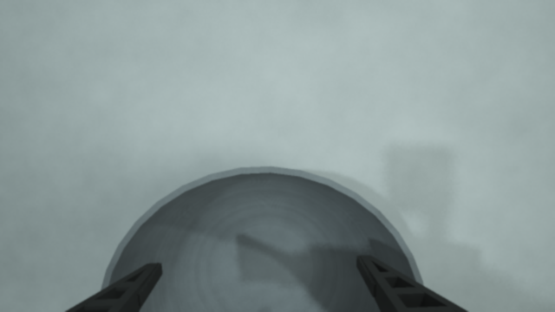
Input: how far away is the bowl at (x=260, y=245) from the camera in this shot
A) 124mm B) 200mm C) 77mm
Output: B) 200mm
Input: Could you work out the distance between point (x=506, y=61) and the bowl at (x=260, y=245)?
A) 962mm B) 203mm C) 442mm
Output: B) 203mm
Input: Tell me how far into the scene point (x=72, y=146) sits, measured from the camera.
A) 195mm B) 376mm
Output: A) 195mm
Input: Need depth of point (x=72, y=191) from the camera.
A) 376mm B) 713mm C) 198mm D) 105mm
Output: C) 198mm
